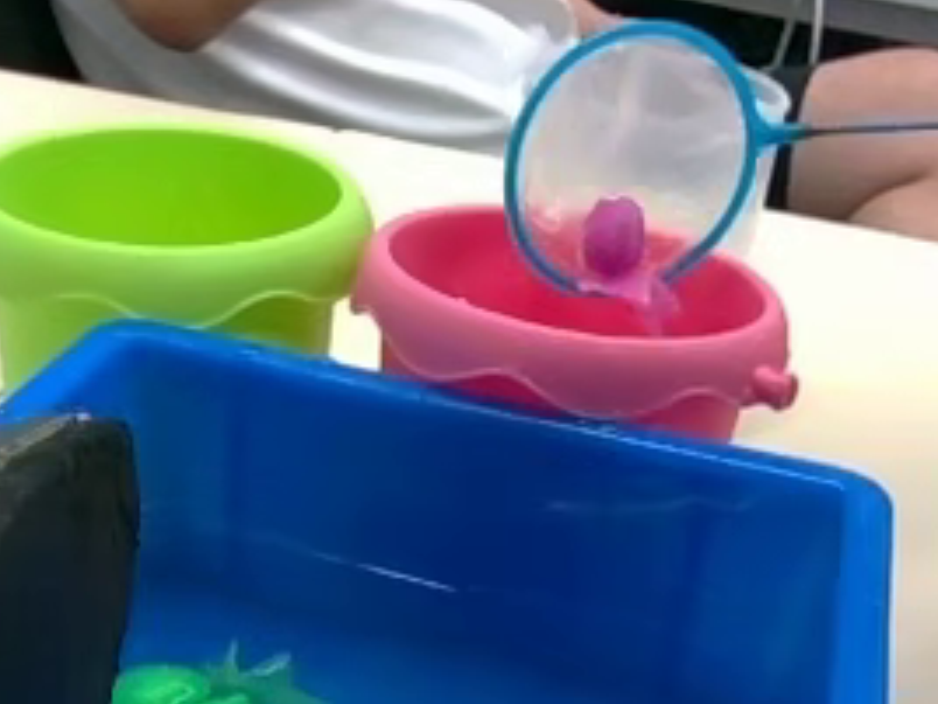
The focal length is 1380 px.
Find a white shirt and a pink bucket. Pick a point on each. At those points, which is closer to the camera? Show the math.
White shirt: pixel (407, 29), depth ≈ 88.5 cm
Pink bucket: pixel (470, 320), depth ≈ 32.3 cm
Comparison: 32.3 < 88.5
Closer: pink bucket
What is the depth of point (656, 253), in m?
0.364
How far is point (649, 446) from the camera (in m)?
0.314
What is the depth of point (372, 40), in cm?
87.8
